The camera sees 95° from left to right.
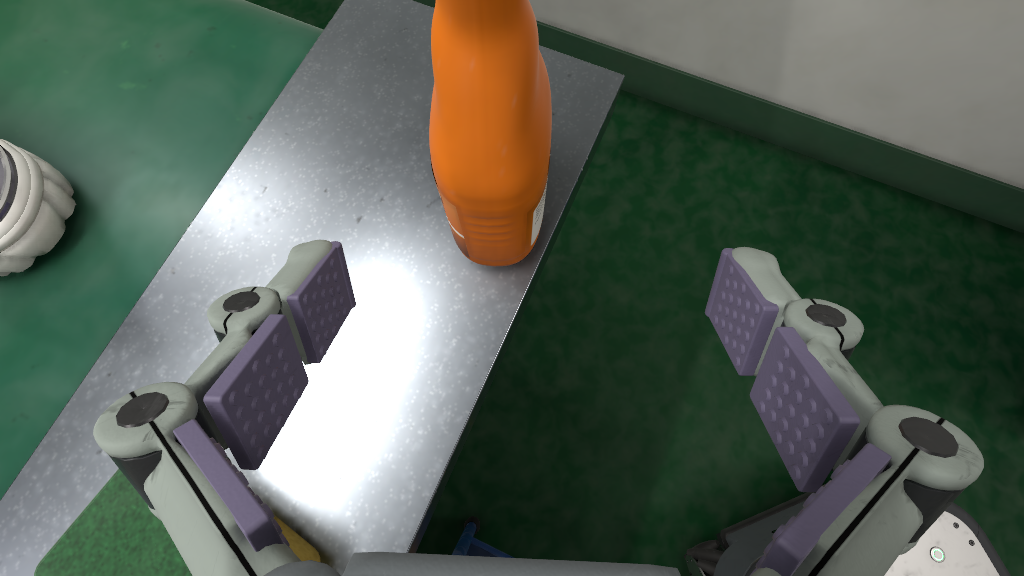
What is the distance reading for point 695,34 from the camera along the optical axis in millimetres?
1027

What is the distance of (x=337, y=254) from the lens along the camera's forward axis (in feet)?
0.438

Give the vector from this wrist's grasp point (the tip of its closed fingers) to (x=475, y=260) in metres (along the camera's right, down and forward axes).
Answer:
(-0.025, -0.011, 0.117)

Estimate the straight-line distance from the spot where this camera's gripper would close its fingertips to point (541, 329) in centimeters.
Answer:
94.2

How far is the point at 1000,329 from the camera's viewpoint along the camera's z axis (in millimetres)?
1066

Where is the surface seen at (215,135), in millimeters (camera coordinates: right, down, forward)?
(-187, -96, 299)

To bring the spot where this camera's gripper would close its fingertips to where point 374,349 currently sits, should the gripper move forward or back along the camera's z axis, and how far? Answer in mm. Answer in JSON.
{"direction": "forward", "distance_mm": 114}

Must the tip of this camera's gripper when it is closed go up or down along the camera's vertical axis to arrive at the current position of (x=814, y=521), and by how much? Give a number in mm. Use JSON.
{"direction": "down", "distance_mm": 37}

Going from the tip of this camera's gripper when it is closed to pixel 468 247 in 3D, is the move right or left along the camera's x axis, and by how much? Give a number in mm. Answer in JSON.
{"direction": "left", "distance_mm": 27}

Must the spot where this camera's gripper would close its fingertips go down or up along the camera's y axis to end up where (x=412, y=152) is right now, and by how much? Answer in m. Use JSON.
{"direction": "up", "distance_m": 0.079}

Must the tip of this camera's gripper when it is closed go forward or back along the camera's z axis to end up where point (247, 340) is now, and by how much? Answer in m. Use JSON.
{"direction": "back", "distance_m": 0.040}

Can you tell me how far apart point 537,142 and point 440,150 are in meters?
0.037

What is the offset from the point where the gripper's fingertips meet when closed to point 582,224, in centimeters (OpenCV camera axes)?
(16.6, -15.0, 100.7)

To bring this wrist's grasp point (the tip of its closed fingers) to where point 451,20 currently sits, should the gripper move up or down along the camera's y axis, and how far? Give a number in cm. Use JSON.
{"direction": "up", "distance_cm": 7.5}

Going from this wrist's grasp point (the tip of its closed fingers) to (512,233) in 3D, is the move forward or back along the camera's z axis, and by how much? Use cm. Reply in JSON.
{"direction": "forward", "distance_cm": 8.0}

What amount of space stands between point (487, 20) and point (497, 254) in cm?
12.2

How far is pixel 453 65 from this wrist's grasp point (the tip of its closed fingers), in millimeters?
72

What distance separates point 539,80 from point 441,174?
5.1 cm

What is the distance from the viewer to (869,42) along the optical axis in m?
0.891

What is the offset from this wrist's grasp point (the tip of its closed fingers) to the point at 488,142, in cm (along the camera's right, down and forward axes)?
(-1.3, -4.8, 2.8)
